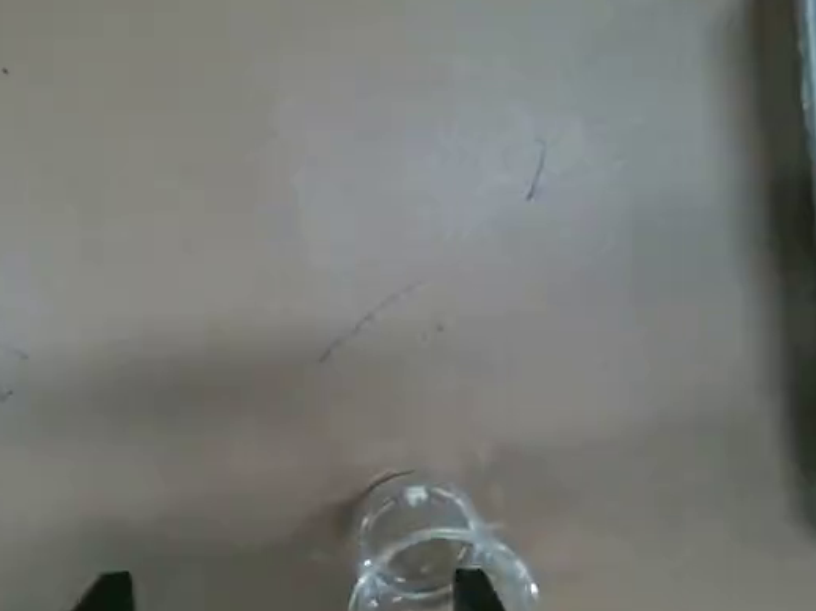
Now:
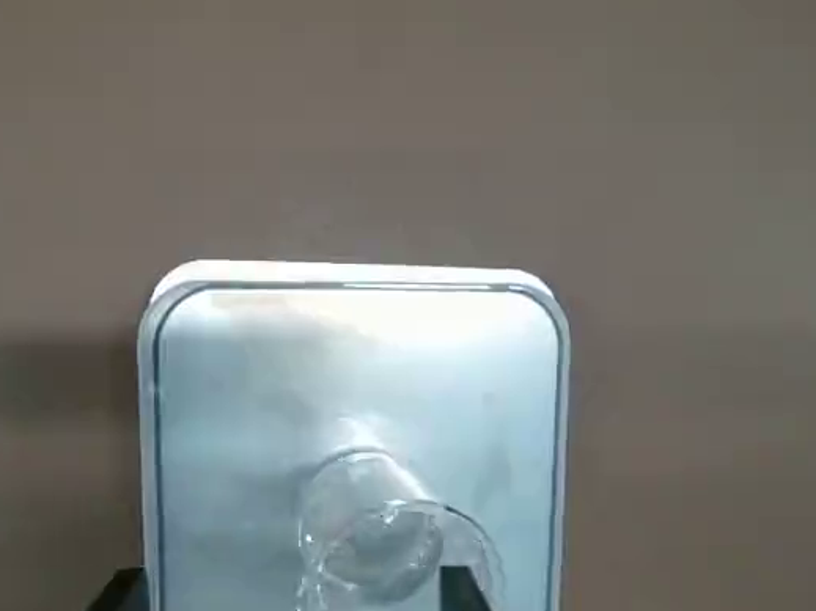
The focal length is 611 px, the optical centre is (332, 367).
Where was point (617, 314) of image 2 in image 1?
out of view
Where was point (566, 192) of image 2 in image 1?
out of view
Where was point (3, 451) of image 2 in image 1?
[609, 204]
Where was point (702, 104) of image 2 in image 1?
out of view
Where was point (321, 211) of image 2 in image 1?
out of view
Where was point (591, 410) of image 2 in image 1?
out of view
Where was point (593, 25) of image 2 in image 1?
out of view
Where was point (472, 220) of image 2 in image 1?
out of view
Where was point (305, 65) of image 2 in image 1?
out of view
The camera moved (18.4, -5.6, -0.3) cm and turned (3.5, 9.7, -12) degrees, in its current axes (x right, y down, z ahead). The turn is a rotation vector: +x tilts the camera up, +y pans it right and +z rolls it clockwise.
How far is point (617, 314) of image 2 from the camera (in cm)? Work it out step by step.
In image 1: out of view, so can't triangulate
Depth by eye ≈ 24.3 cm
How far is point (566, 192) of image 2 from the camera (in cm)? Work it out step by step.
In image 1: out of view, so can't triangulate
Depth by eye ≈ 23.7 cm
